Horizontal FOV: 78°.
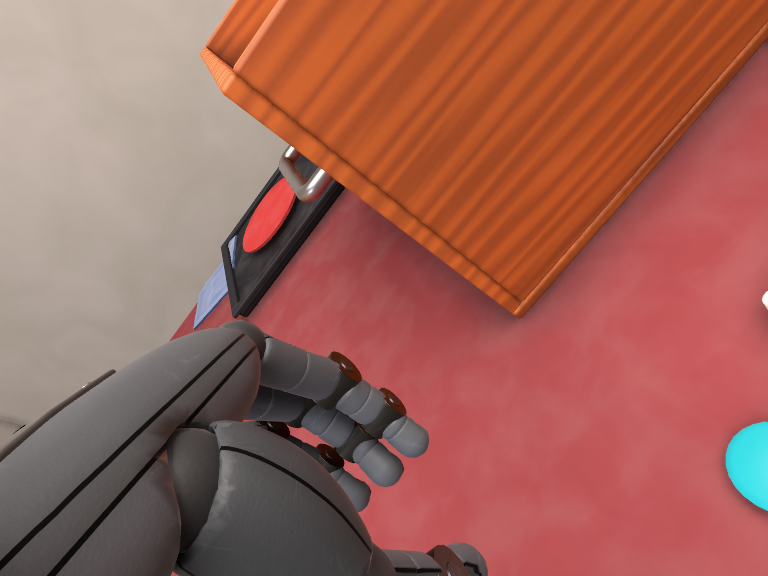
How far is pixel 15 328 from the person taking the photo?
193.2 cm

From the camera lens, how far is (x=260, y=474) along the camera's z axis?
0.075 m

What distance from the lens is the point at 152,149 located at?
181.0 centimetres

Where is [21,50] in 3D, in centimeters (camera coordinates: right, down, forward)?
(-118.3, -77.5, 154.8)

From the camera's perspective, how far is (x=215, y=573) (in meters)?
0.071

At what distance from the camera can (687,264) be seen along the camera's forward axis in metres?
0.315

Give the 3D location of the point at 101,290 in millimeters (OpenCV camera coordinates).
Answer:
(-1180, 10, 1982)

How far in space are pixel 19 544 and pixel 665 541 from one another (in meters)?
0.299

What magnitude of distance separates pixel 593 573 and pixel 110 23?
1986 millimetres

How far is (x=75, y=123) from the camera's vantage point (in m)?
1.688

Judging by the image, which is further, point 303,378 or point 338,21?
point 338,21

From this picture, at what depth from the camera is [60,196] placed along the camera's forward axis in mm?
1775

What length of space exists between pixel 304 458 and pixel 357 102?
22.7 cm

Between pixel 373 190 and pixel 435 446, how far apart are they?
0.225 meters

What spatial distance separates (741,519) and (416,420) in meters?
0.241

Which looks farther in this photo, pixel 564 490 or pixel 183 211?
pixel 183 211

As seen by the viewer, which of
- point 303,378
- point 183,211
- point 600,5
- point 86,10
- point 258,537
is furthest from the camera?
point 183,211

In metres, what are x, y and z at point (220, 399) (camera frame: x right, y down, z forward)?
(-0.031, 0.021, 0.089)

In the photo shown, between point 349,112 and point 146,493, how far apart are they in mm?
240

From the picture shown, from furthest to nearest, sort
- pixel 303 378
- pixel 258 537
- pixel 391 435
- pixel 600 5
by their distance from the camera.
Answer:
pixel 600 5 → pixel 391 435 → pixel 303 378 → pixel 258 537

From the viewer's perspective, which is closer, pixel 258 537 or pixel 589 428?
pixel 258 537

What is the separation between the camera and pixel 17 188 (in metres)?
1.716

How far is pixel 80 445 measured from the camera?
0.210 ft
